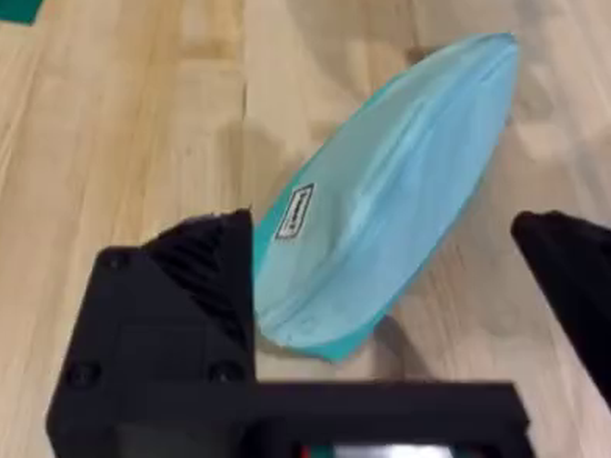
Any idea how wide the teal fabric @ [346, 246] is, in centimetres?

About 7.3 centimetres across.

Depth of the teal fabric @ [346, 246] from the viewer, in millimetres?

The camera is 233 millimetres from the teal fabric @ [346, 246].

